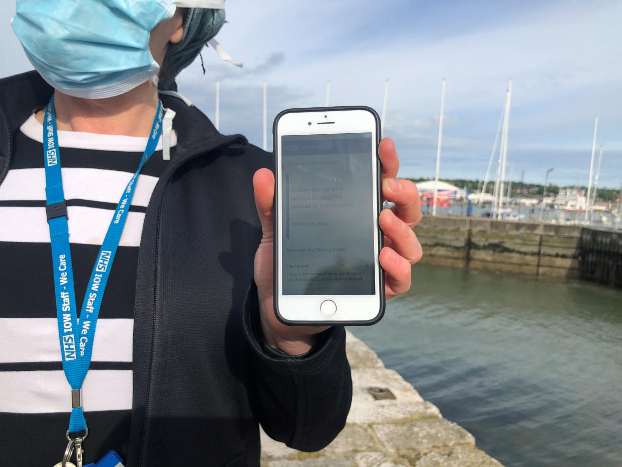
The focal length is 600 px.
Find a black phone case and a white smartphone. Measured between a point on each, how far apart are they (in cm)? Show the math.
Black phone case: at (276, 210), depth ≈ 37.6 cm
White smartphone: at (327, 217), depth ≈ 39.3 cm
Difference in the image plane ≈ 3.3 cm
Depth difference = 39.3 − 37.6 = 1.7 cm
Distance = √(difference in the image plane² + depth difference²) = √(3.3² + 1.7²) = 3.7 cm
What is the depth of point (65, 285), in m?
0.415
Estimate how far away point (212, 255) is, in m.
0.440
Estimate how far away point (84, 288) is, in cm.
42.6
